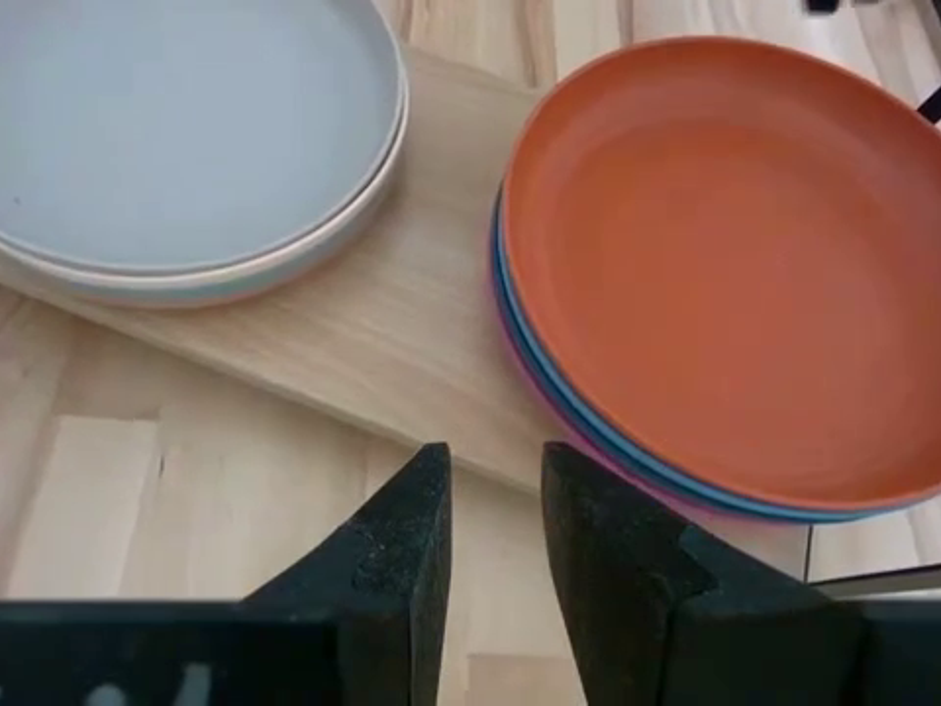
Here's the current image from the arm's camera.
The blue plate @ (640, 463) lies roughly twelve centimetres from the fingertips.
